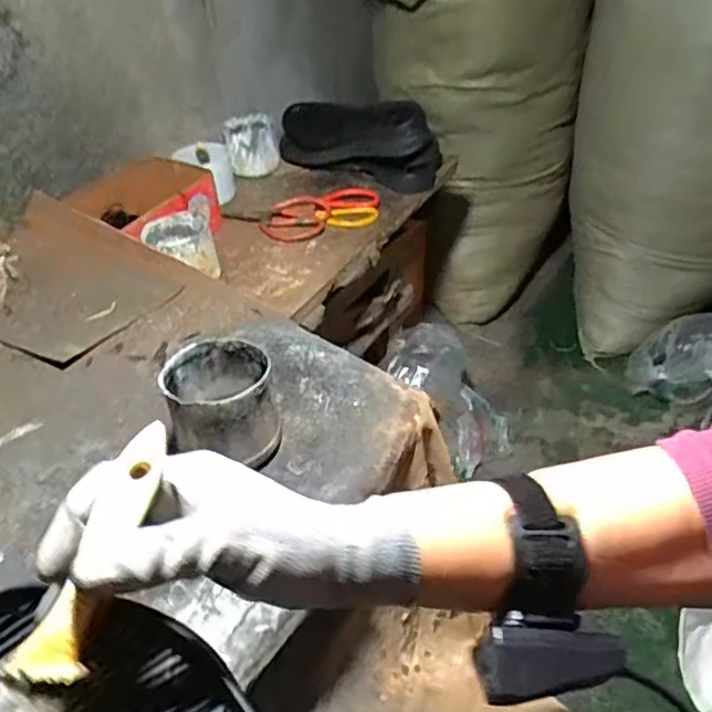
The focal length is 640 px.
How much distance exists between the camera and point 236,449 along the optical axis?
1.727ft

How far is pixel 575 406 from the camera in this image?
141.7 cm

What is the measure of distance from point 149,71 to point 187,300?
0.483 meters

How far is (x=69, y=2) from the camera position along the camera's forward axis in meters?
0.813

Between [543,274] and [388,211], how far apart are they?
2.541 ft

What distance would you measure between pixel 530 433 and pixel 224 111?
0.869 m

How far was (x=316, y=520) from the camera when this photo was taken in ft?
0.999

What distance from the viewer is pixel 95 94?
874mm

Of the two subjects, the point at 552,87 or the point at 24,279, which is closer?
the point at 24,279

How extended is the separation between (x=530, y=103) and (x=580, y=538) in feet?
4.294

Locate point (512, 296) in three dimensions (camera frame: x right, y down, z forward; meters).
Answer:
(0.409, -0.155, 1.663)

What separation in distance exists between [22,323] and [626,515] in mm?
698

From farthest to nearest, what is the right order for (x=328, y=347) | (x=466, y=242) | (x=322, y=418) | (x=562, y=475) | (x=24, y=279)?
(x=466, y=242), (x=24, y=279), (x=328, y=347), (x=322, y=418), (x=562, y=475)

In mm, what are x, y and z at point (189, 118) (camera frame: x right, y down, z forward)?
(-292, -417, 1116)

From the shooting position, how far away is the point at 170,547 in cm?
26.1

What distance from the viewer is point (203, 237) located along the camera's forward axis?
834mm

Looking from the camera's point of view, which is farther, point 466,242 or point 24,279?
point 466,242

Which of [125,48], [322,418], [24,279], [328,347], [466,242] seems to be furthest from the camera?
[466,242]

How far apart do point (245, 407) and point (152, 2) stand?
0.767 m

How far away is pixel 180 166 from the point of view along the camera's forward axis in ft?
3.290

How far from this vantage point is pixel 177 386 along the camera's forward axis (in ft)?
1.831

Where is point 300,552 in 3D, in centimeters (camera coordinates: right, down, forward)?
(-2.5, 8.7, 28.1)
